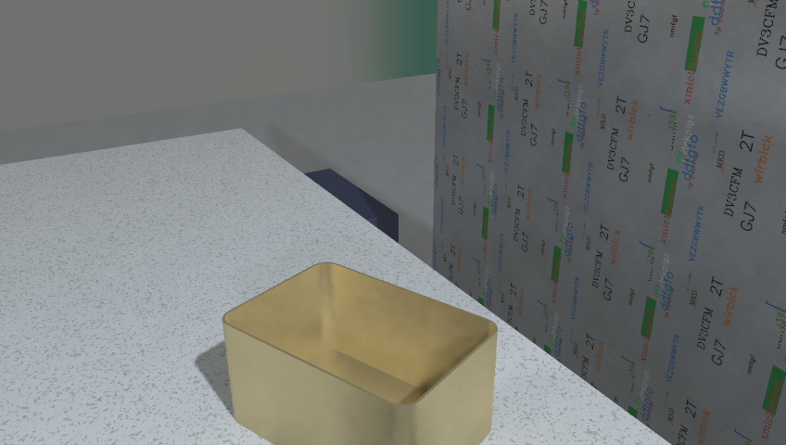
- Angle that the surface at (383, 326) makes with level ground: 90°
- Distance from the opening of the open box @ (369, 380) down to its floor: 7 cm
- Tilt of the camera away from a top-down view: 66°
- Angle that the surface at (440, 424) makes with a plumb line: 0°
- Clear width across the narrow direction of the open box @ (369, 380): 10 cm
